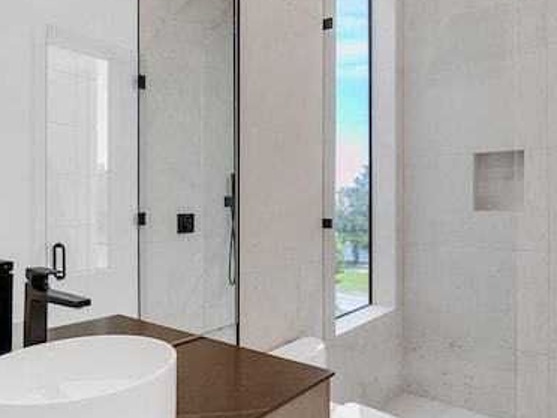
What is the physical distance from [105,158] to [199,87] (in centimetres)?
46

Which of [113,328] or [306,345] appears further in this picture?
[306,345]

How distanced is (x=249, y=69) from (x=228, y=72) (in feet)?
0.39

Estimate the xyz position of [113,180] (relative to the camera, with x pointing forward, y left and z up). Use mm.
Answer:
(1114, 379, 66)

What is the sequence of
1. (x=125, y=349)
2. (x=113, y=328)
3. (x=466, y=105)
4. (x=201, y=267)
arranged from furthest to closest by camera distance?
(x=466, y=105) → (x=201, y=267) → (x=113, y=328) → (x=125, y=349)

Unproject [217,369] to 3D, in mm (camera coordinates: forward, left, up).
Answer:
(1095, 136, -362)

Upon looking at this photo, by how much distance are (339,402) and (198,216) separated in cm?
94

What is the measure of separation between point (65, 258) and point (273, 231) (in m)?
0.86

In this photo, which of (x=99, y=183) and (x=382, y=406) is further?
(x=382, y=406)

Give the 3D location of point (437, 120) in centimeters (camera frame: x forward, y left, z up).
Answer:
(176, -60, 33)

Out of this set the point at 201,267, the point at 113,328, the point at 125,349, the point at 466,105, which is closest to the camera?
the point at 125,349

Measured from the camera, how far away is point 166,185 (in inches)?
51.0

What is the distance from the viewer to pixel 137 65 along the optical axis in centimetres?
117

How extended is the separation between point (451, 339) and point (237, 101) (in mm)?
1194

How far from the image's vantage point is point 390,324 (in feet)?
6.34

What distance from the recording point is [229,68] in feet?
5.17

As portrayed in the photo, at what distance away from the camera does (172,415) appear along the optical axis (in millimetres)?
775

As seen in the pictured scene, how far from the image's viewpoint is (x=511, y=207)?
6.07ft

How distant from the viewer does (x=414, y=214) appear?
1801 mm

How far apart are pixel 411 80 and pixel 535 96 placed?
82 cm

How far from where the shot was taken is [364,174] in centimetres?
190

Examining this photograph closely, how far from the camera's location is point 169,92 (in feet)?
4.26

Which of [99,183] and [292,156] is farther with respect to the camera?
[292,156]
